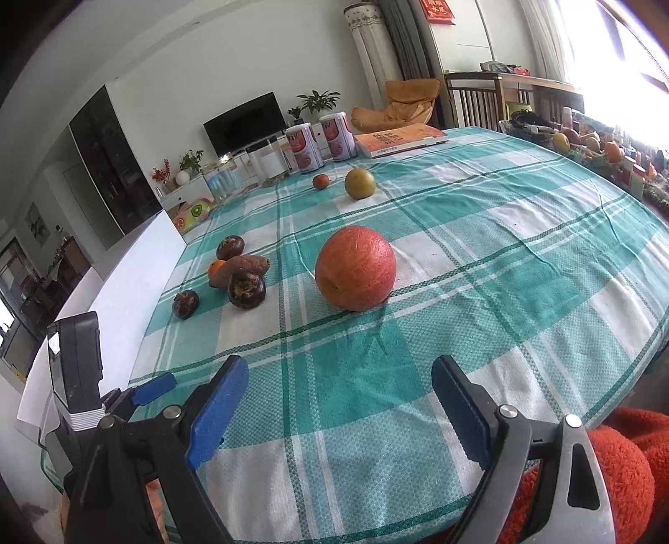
Query: Checking: how far is point 493,227 from my camera right now?
Result: Approximately 25.3 centimeters
Query: Guess how far point 342,407 is from the lens.
Result: Approximately 16.4 centimeters
Query: How far away from the viewer does point 245,463 sit?
Result: Approximately 14.5 centimeters
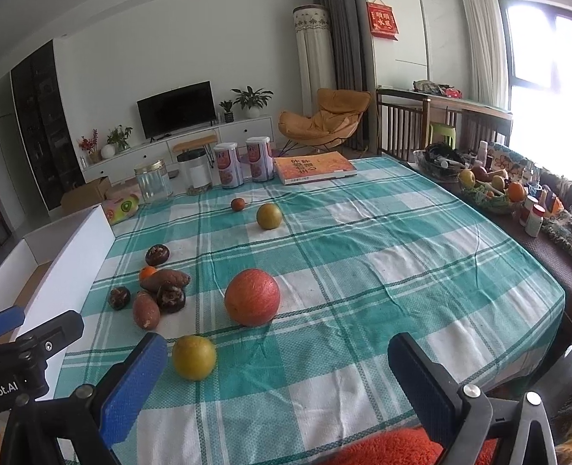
Query: Checking: how far is point 279,217 from my camera right now?
Result: Approximately 49.4 centimeters
Query: Guess how far point 221,237 is from the lens.
Result: Approximately 49.5 centimeters
Query: How far away from the viewer does point 350,209 sit?
Result: Approximately 53.7 centimeters
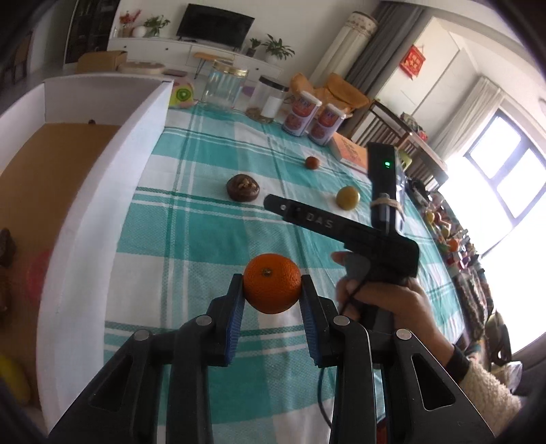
Query: Checking: how far is point 225,71 from my camera right now?
Result: Approximately 37.5 centimeters
Query: Guess how far point 274,56 is from the lens.
Result: Approximately 204.5 centimeters
Query: How far away from the viewer does point 257,119 sit?
Result: Approximately 49.9 centimeters
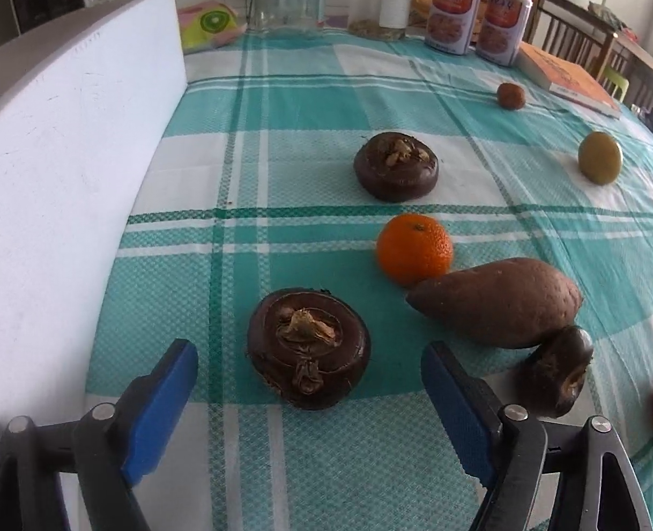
Query: Checking: how far is point 112,258 from my camera right now?
Result: Approximately 14.3 centimeters
Query: Guess how far point 205,144 is from the lens.
Result: Approximately 20.0 centimeters
Query: How far away from the viewer does point 553,318 sit?
Result: Approximately 11.0 centimeters
